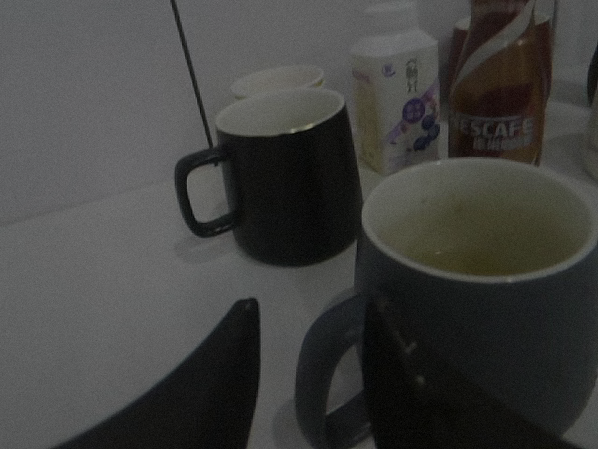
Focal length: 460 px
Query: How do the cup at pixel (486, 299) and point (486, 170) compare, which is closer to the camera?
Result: the cup at pixel (486, 299)
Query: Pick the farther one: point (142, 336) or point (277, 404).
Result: point (142, 336)
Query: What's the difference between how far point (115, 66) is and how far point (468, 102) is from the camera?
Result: 0.095 m
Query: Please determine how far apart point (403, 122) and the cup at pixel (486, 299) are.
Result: 0.247 m
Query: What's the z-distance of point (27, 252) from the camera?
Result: 0.348 m
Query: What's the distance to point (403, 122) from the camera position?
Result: 0.357 m
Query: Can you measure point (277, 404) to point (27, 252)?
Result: 0.251 m
